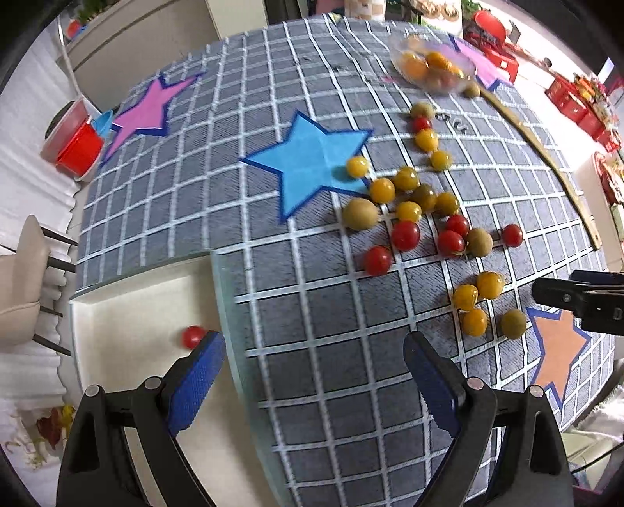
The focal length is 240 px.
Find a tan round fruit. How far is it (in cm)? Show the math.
Position in the image: (360, 215)
Endpoints: (342, 214), (378, 214)
Span in pixels = 378 - 342 = 36 px
True span ~ 2.7 cm
Distance from the camera = focal length * true span / span in pixels = 240 * 2.7 / 36 = 18.0 cm
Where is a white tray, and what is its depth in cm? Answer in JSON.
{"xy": [128, 323], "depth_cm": 18.0}
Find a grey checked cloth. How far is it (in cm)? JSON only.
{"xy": [351, 435], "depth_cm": 15.1}
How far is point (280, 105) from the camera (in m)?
0.230
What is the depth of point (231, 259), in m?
0.190
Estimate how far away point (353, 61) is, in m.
0.243
